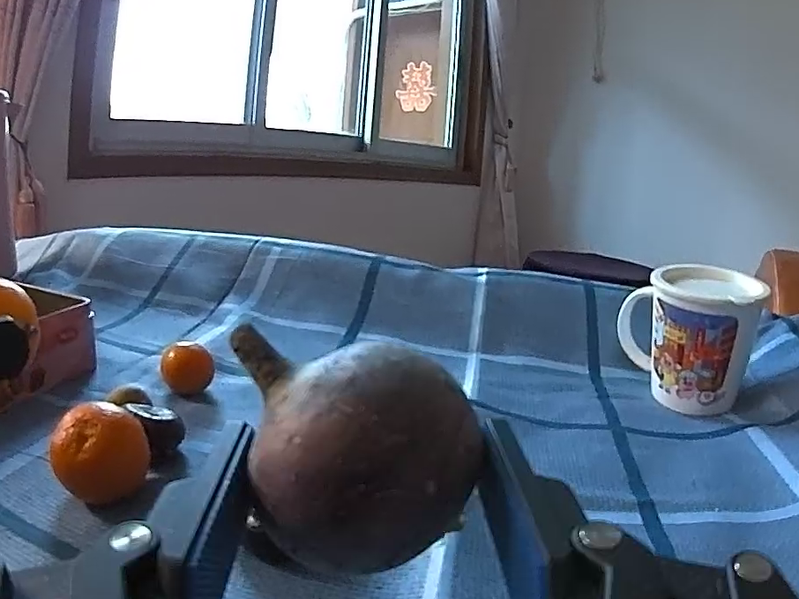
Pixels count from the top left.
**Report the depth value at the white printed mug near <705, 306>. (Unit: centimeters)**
31.4 cm

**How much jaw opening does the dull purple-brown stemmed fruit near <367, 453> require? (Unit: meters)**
0.044 m

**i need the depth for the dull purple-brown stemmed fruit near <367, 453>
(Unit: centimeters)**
8.9 cm

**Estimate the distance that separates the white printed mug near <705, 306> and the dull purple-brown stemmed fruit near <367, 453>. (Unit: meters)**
0.324 m

